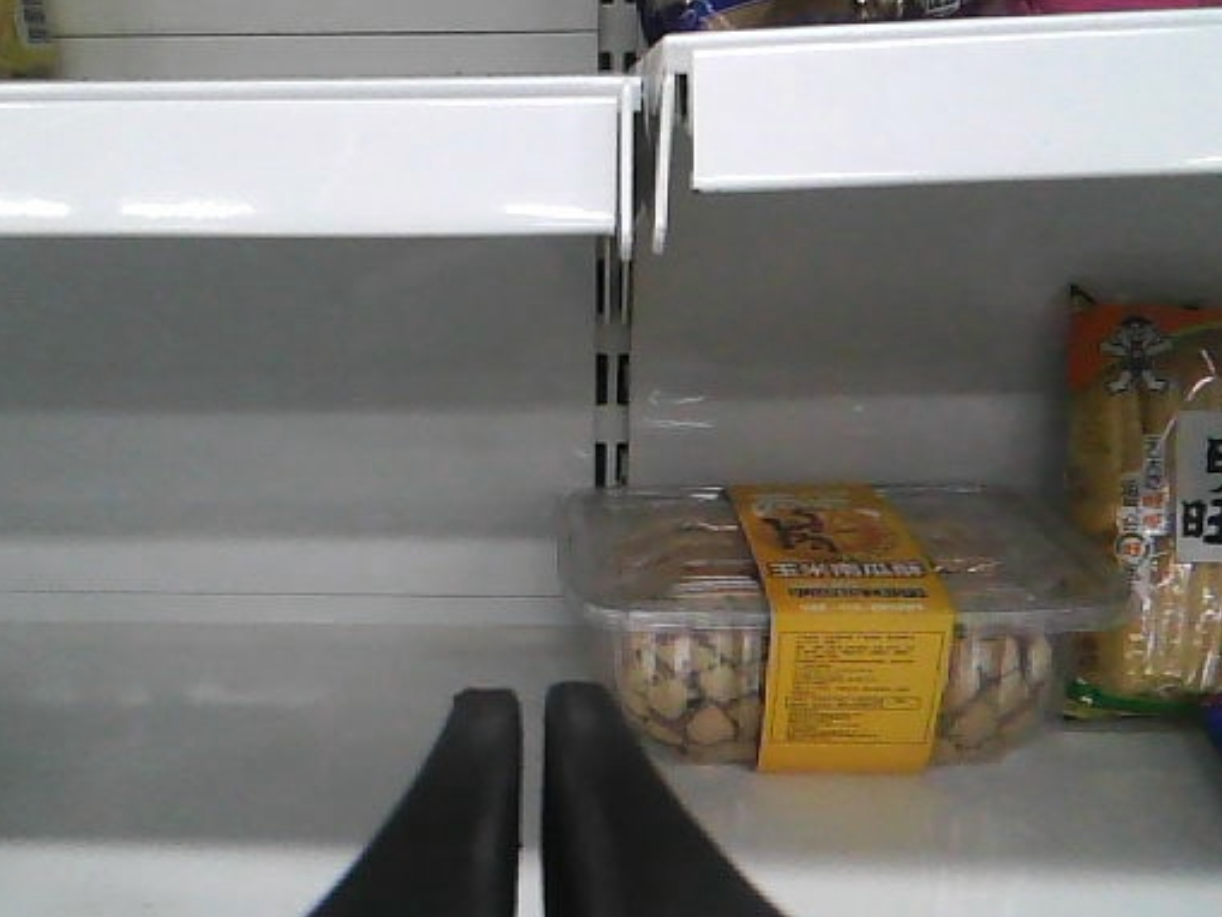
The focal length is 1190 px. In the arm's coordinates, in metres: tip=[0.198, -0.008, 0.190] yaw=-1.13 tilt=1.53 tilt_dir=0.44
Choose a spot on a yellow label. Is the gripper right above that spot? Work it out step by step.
Yellow label: pixel (836, 625)
Spot straight below the gripper: below the image
Offset right in the image: about 0.126 m
Offset up in the image: about 0.318 m
Image right, in the arm's axes = (cos(yaw), sin(yaw)) = (cos(-1.13), sin(-1.13)) = (0.427, -0.904)
Image up, in the arm's axes = (-sin(yaw), cos(yaw)) = (0.904, 0.427)
Move = offset right * image right + offset up * image up = 0.126 * (0.427, -0.904) + 0.318 * (0.904, 0.427) = (0.341, 0.022) m
Target = tip + move = (0.198, -0.008) + (0.341, 0.022) = (0.539, 0.014) m
Distance to move = sqrt(0.341^2 + 0.022^2) = 0.342 m
Lined up (within 0.02 m)? 0.342 >= 0.02, so no
